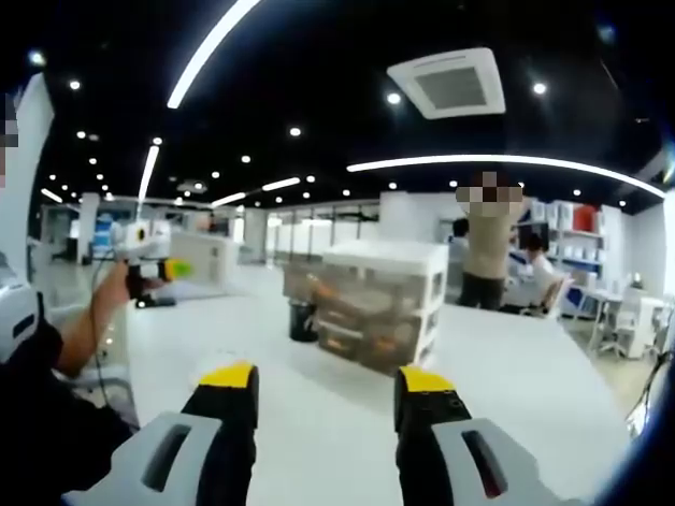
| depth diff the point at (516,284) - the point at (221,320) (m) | 1.36 |
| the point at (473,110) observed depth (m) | 1.61 |
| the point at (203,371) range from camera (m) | 0.30 |
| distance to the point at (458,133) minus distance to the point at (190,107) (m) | 0.51 |
